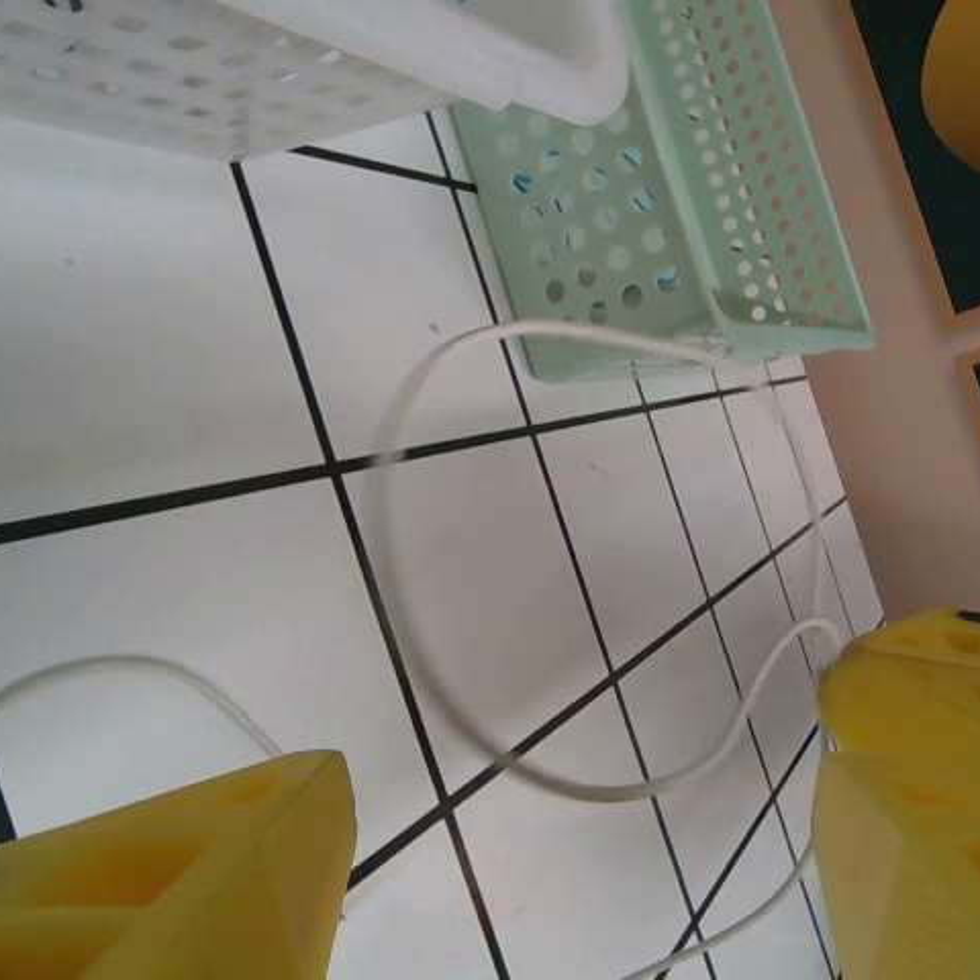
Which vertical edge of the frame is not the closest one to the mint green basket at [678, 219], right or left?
Left.
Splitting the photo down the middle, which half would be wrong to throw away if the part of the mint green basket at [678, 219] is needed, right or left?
Right.
